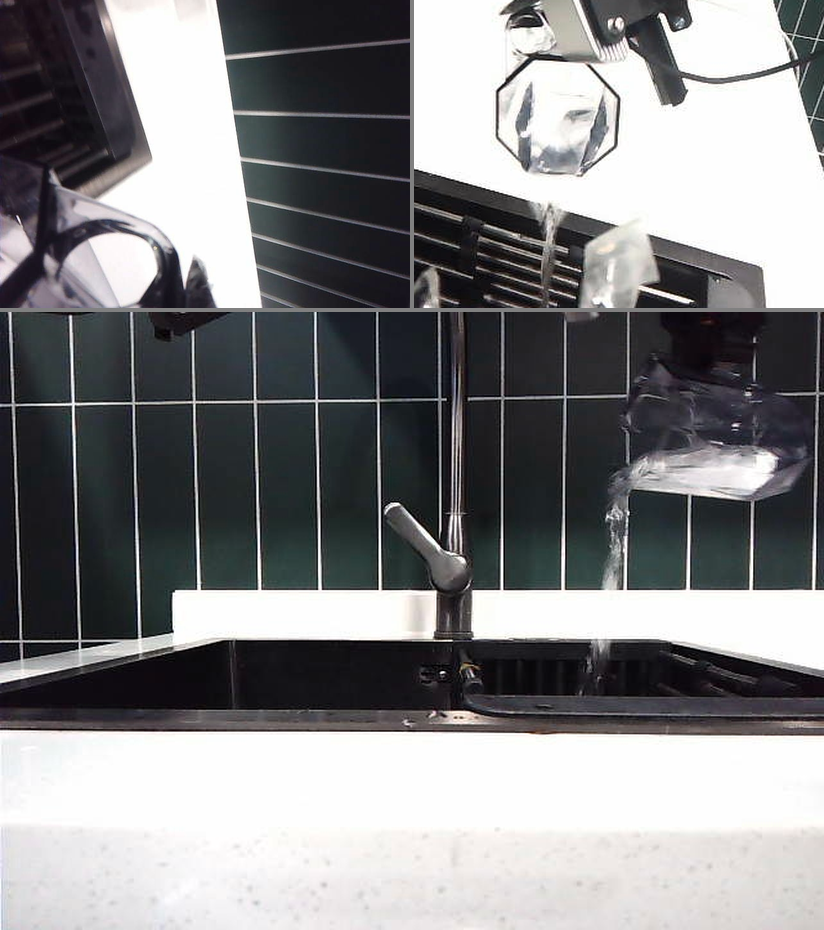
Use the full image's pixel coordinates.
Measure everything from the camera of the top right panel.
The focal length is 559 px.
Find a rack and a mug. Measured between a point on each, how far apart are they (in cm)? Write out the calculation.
Rack: pixel (465, 292), depth ≈ 49.9 cm
Mug: pixel (559, 116), depth ≈ 34.1 cm
Difference across the image ≈ 18.5 cm
Depth difference = 49.9 − 34.1 = 15.8 cm
Straight-line distance = √(difference across the image² + depth difference²) = √(18.5² + 15.8²) = 24.3 cm
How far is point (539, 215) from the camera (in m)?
0.500
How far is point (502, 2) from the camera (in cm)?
99.9
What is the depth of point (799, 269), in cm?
49.4
